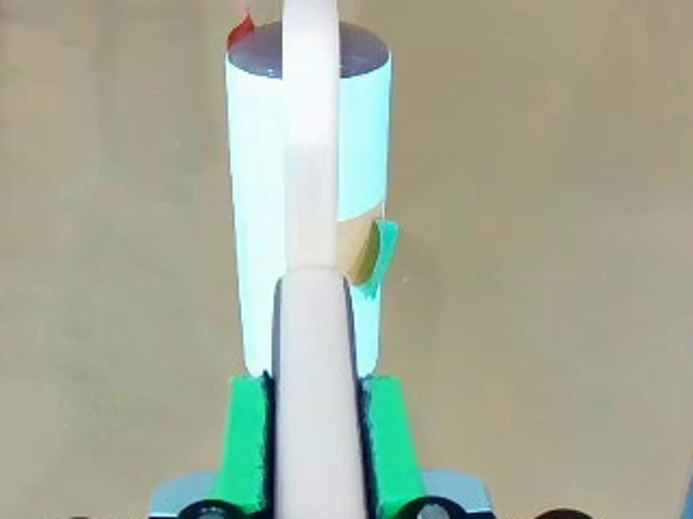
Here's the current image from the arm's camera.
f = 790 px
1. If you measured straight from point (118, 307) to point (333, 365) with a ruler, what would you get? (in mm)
233
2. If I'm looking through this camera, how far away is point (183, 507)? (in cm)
11.2
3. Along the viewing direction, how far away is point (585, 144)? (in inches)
13.5
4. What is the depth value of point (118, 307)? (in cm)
35.4
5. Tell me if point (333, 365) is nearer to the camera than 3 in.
no
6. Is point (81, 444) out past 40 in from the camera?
no
